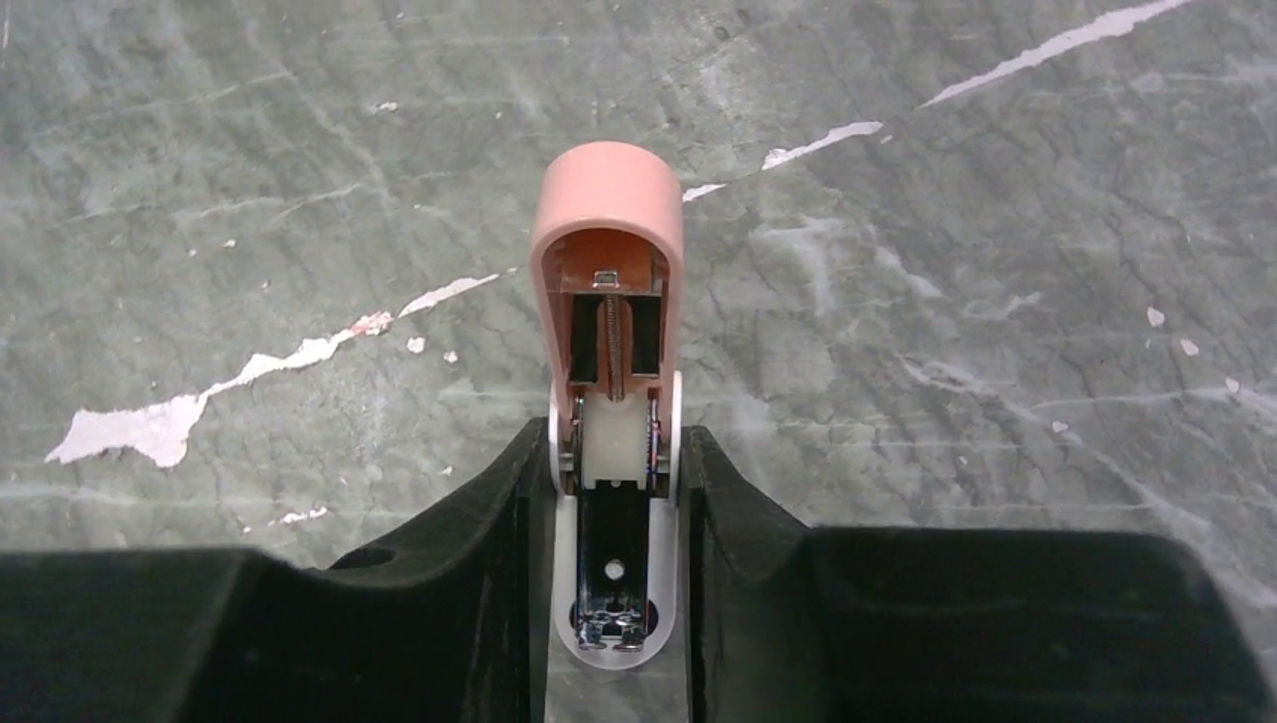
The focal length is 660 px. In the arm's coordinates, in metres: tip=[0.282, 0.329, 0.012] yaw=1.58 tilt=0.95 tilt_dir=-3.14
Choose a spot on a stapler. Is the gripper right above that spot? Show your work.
Stapler: pixel (609, 538)
Spot straight below the gripper: (625, 440)
Offset right in the image ≈ -0.002 m
Offset up in the image ≈ -0.019 m
Image right, in the arm's axes = (cos(yaw), sin(yaw)) = (cos(1.58), sin(1.58)) = (-0.009, 1.000)
Image up, in the arm's axes = (-sin(yaw), cos(yaw)) = (-1.000, -0.009)
Move = offset right × image right + offset up × image up = -0.002 × (-0.009, 1.000) + (-0.019) × (-1.000, -0.009) = (0.019, -0.002) m
Target = tip + move = (0.282, 0.329) + (0.019, -0.002) = (0.301, 0.327) m
Length of the move = √(0.019² + (-0.002)²) = 0.019 m
Lined up (within 0.02 m)? 0.019 < 0.02, so yes
